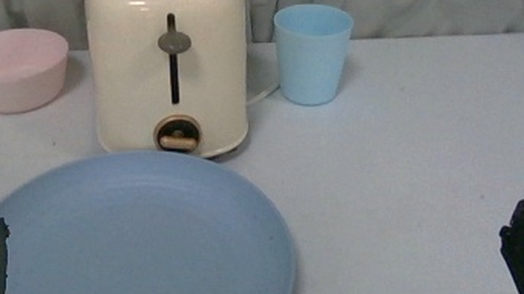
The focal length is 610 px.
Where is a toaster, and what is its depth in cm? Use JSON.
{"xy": [167, 32], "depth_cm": 45.7}
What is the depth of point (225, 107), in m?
0.508
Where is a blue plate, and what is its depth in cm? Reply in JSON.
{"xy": [149, 284], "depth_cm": 41.8}
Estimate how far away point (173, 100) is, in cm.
49.1
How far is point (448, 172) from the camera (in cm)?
52.1
